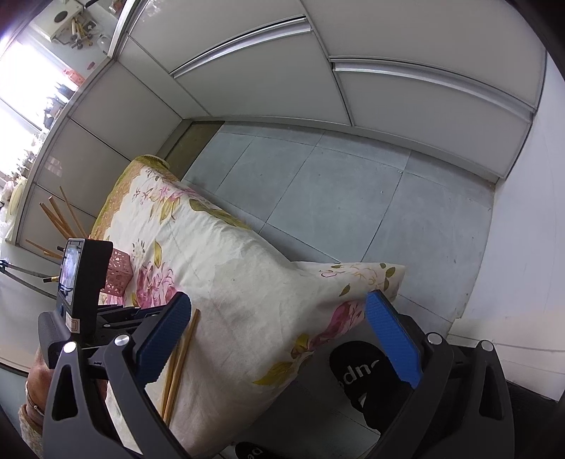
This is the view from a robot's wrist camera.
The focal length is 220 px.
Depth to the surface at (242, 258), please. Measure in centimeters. 22.6 cm
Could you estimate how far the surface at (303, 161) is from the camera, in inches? 26.3 in
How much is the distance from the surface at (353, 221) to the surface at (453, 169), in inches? 13.0 in
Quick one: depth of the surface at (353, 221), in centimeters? 52.3 cm
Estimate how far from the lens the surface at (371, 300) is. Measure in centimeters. 10.3 cm
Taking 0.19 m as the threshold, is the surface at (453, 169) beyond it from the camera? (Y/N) Y
